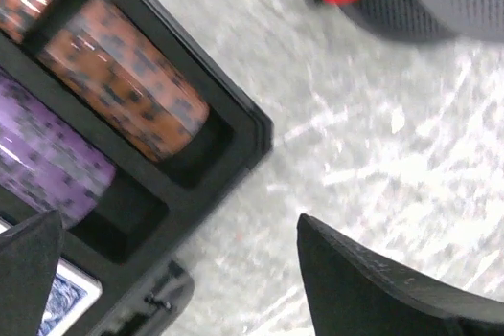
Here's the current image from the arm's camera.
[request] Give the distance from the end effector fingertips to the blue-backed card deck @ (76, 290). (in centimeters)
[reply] 8.5 centimeters
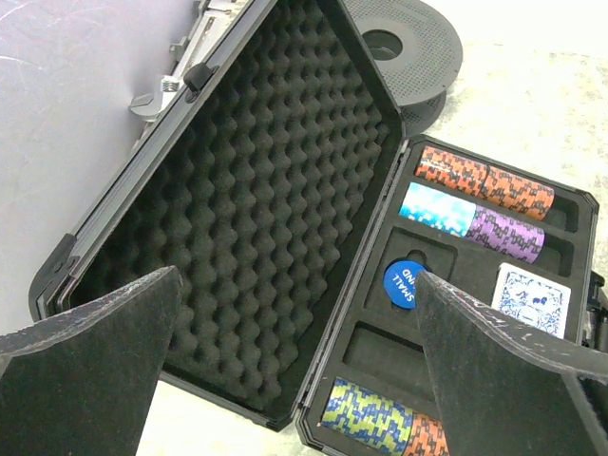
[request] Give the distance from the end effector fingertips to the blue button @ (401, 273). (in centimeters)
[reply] 27.2 centimeters
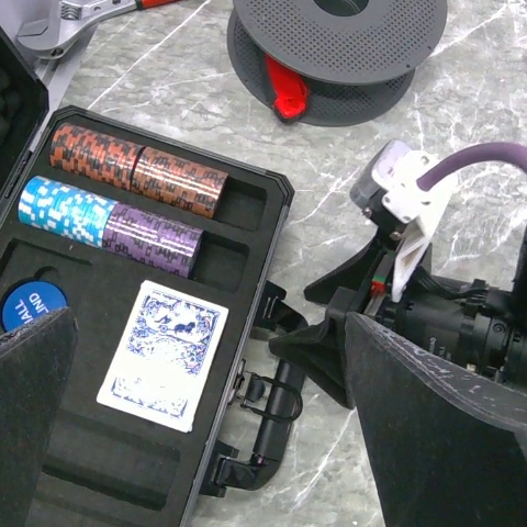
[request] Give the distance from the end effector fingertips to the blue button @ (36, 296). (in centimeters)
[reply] 25.5 centimeters
